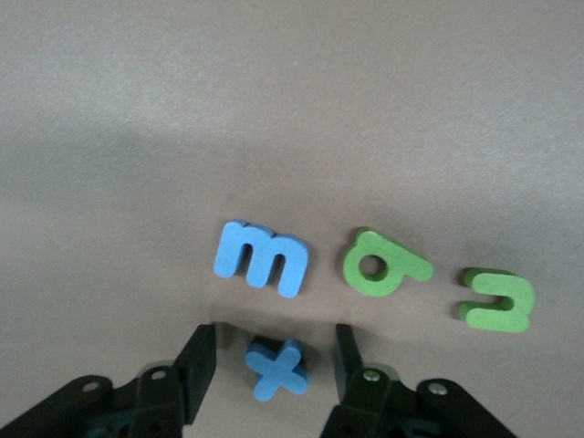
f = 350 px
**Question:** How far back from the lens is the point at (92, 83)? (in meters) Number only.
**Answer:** 0.145

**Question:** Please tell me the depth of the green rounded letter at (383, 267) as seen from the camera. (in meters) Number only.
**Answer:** 0.145

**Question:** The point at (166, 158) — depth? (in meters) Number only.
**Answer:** 0.147

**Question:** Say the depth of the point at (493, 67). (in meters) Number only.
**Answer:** 0.130

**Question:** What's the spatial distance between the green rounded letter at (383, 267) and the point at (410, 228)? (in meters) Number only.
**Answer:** 0.019

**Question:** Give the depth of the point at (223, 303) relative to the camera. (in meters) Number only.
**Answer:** 0.155

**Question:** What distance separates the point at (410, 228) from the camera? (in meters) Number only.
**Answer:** 0.143

